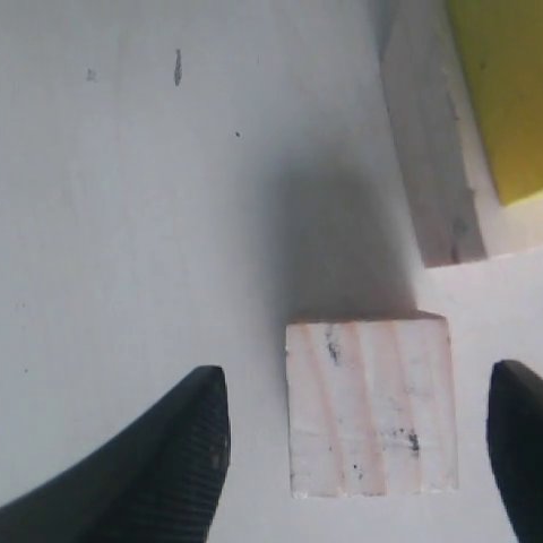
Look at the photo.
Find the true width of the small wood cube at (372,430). 4.5 centimetres
